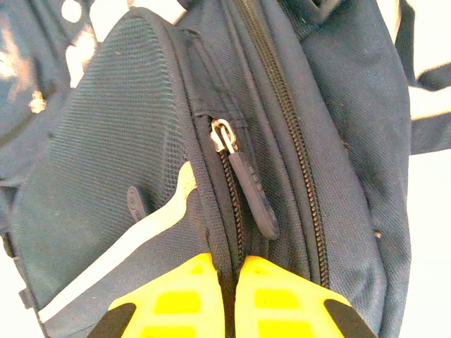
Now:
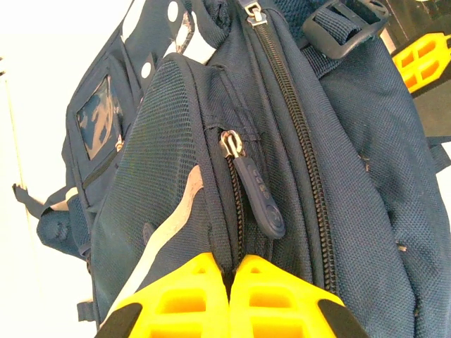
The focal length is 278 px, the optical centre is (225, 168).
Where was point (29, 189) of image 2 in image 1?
out of view
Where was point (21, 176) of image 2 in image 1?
out of view
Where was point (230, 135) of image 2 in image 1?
moved
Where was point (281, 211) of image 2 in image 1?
moved
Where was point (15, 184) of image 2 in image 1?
out of view
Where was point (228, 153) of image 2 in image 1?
moved
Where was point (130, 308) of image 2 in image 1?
on the gripper
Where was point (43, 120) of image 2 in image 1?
out of view
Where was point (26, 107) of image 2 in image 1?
out of view
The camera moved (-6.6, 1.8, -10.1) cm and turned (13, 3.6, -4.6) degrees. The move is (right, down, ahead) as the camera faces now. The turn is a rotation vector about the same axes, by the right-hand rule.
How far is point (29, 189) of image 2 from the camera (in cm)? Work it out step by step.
In image 1: out of view, so can't triangulate
Depth: about 45.0 cm
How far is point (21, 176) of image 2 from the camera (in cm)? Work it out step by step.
In image 1: out of view, so can't triangulate
Depth: about 45.9 cm
